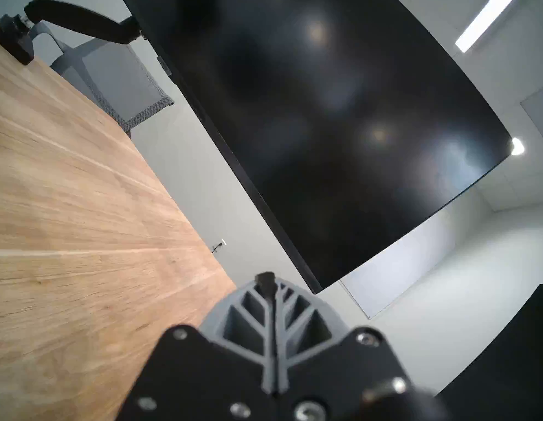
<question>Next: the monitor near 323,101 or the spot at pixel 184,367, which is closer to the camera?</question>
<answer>The spot at pixel 184,367.</answer>
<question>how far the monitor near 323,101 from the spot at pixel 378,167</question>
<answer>Around 116 mm.</answer>
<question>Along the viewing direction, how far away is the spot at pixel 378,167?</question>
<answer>Around 344 mm.</answer>
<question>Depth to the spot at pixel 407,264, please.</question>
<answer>Around 2565 mm.</answer>
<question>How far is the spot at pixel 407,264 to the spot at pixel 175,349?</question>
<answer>Around 2893 mm.</answer>
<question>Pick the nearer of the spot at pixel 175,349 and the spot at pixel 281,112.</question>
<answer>The spot at pixel 175,349.</answer>
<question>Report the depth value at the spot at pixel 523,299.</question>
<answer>Around 1302 mm.</answer>
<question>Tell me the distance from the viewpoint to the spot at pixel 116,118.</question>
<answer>Around 1143 mm.</answer>
